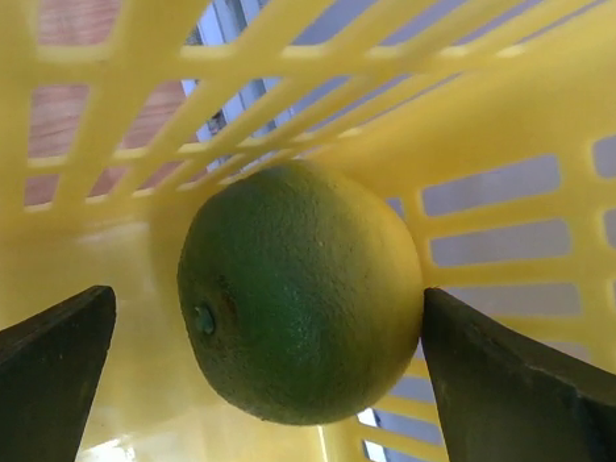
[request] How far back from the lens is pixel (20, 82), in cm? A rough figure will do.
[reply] 6 centimetres
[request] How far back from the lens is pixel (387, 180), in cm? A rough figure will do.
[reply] 15 centimetres
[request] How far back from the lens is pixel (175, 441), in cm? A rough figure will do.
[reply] 17 centimetres
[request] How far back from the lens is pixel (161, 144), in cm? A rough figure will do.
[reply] 10 centimetres
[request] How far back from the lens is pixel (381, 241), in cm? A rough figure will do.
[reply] 13 centimetres
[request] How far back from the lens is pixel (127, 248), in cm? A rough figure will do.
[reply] 16 centimetres
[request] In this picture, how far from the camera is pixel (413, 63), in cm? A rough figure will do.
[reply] 9 centimetres
